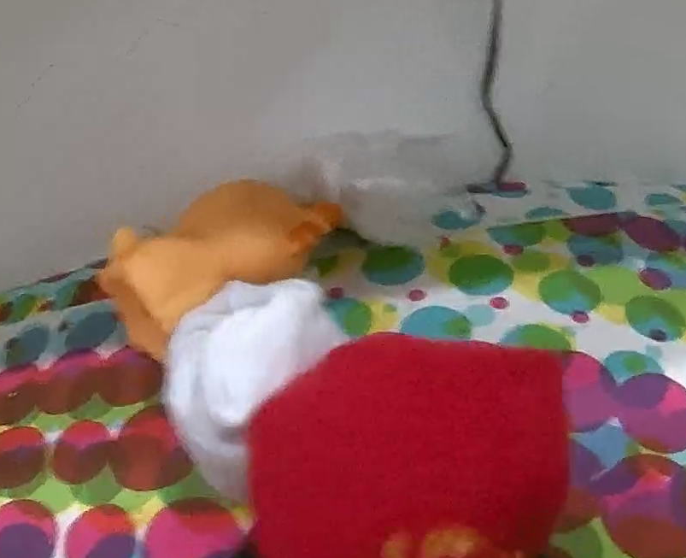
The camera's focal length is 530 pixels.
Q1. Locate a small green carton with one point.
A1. no small green carton in view

Q2. How far from the camera would you say the spot at (512, 386) is in meters? Number only.
A2. 0.085

Q3. Give the pixel coordinates of the orange toy.
A3. (219, 249)

